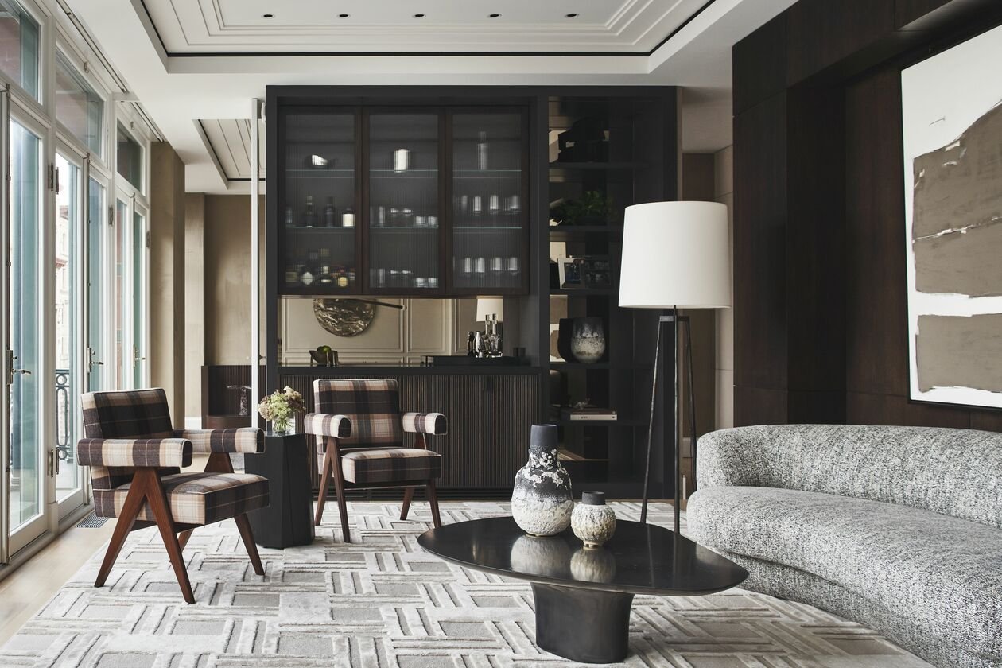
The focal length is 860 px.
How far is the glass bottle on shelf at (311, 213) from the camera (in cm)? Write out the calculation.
Edges: (308, 195), (310, 227)
Real size ≈ 20.9 cm
Apparent size = sqrt((310 - 308)^2 + (227 - 195)^2) = 32 px
Depth = focal length * real size / apparent size = 860 * 20.9 / 32 = 561.7 cm
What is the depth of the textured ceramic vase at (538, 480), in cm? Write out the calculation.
Edges: (541, 424), (540, 537)
Real size ≈ 37.0 cm
Apparent size = sqrt((541 - 540)^2 + (537 - 424)^2) = 113 px
Depth = focal length * real size / apparent size = 860 * 37.0 / 113 = 281.6 cm
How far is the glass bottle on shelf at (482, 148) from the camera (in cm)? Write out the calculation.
Edges: (482, 130), (483, 170)
Real size ≈ 26.6 cm
Apparent size = sqrt((483 - 482)^2 + (170 - 130)^2) = 40 px
Depth = focal length * real size / apparent size = 860 * 26.6 / 40 = 571.9 cm
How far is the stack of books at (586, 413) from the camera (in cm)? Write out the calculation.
Edges: (561, 413), (616, 413)
Real size ≈ 37.3 cm
Apparent size = 616 - 561 = 55 px
Depth = focal length * real size / apparent size = 860 * 37.3 / 55 = 583.2 cm
